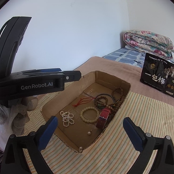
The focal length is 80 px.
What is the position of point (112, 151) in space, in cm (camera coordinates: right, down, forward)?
(6.4, 16.1, 15.2)

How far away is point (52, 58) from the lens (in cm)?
39.3

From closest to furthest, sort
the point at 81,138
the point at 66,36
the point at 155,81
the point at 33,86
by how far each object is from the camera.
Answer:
the point at 33,86, the point at 81,138, the point at 155,81, the point at 66,36

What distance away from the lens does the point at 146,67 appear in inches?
11.93

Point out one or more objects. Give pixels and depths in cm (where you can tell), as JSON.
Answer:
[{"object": "red watch strap", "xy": [102, 118], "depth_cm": 17.9}, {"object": "cream bead bracelet", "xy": [89, 114]}, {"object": "dark bangle", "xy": [113, 98]}, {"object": "red cord", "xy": [78, 103]}, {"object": "white pearl string", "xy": [66, 118]}, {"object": "open cardboard box", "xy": [89, 79], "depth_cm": 34.0}]

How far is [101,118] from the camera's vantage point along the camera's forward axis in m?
0.180

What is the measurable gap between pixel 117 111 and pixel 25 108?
0.192 m

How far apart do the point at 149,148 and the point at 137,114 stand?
0.219 meters

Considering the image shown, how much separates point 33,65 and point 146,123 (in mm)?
517

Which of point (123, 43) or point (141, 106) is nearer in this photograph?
point (141, 106)

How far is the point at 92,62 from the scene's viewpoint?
562mm

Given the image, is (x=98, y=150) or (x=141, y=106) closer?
(x=98, y=150)

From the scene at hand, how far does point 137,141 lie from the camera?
0.060 m

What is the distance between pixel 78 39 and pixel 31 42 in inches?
11.59

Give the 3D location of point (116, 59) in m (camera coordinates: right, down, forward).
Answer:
(0.249, -0.235, 0.635)

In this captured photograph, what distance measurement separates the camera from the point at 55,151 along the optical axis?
16.6 centimetres

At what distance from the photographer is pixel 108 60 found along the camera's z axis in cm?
56.2

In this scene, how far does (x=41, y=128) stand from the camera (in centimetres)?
7.3
